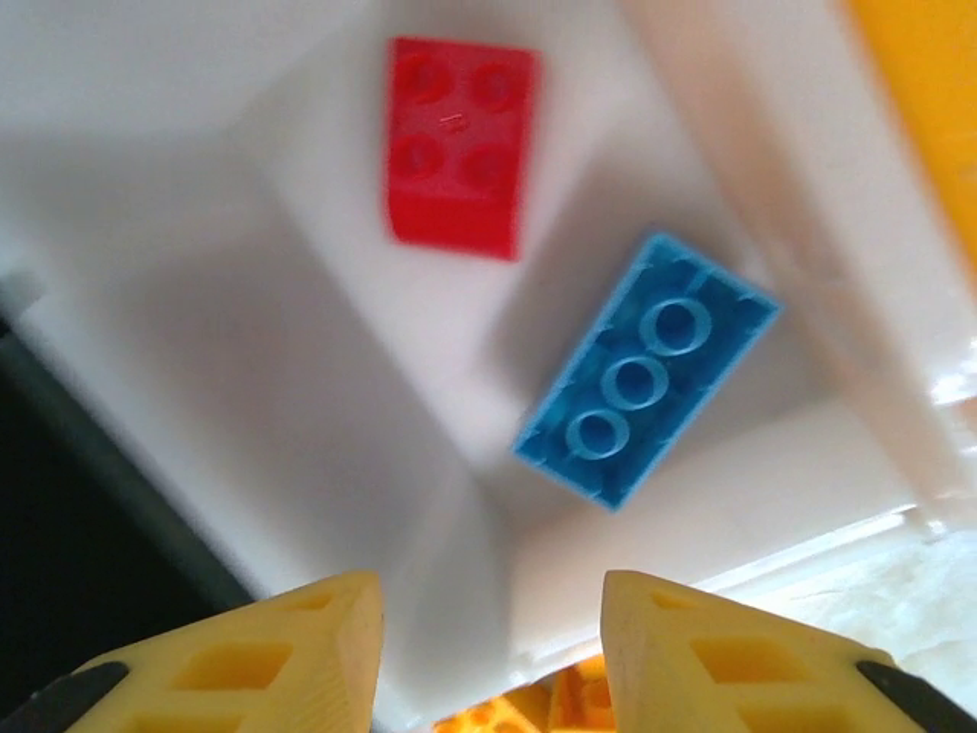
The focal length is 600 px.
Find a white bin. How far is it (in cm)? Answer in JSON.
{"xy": [321, 385], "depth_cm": 18.5}
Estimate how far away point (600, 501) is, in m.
0.150
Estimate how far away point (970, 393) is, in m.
0.150
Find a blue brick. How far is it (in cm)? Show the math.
Position in the image: (680, 319)
Edge pixels: (575, 487), (719, 266)
Size in the image = √((719 - 575)² + (487 - 266)²) = 264 px
Real size ≈ 6.3 cm
Distance = focal length × real size / size in the image = 600 × 6.3 / 264 = 14.3 cm
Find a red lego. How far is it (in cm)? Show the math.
Position in the image: (460, 95)
Edge pixels: (442, 248), (466, 45)
Size in the image = √((466 - 442)² + (248 - 45)²) = 204 px
Real size ≈ 4.5 cm
Distance = focal length × real size / size in the image = 600 × 4.5 / 204 = 13.2 cm
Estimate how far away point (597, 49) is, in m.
0.137
